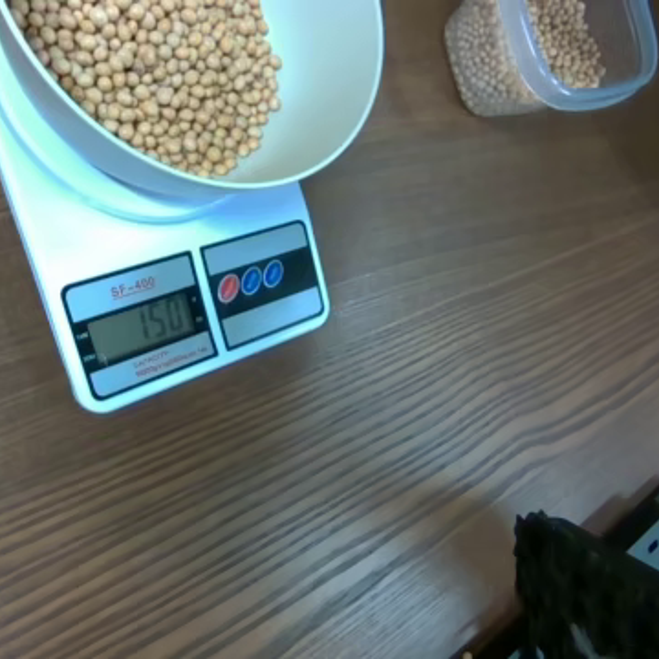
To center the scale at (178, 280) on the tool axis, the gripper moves 38 millimetres left and 35 millimetres down.
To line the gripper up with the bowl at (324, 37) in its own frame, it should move 33 millimetres right and 74 millimetres up.
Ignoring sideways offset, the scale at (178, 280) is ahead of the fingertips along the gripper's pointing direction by 204 millimetres.
